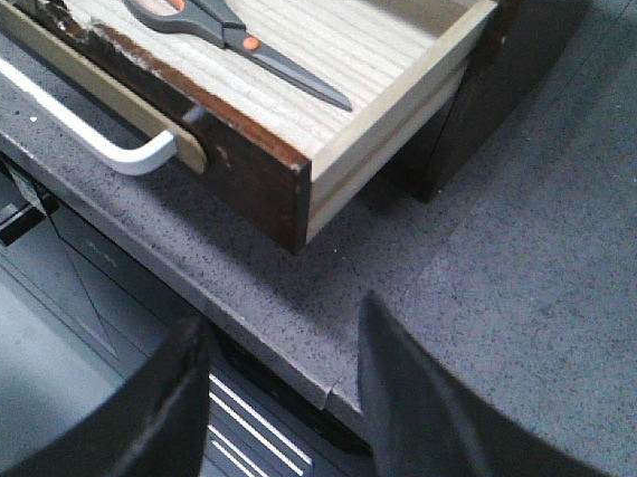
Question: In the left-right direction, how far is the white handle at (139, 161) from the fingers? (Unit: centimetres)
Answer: Something like 7.1cm left.

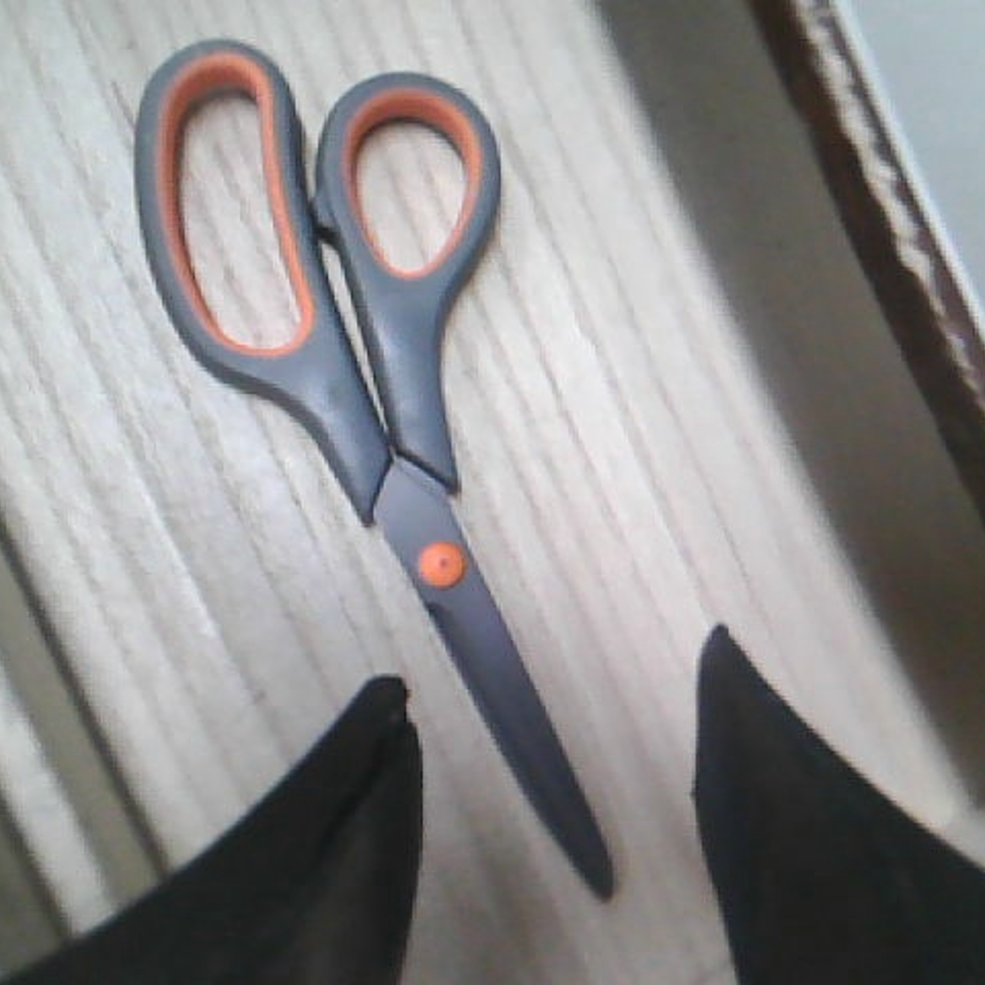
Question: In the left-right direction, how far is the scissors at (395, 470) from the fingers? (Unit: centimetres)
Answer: Something like 3.6cm left.

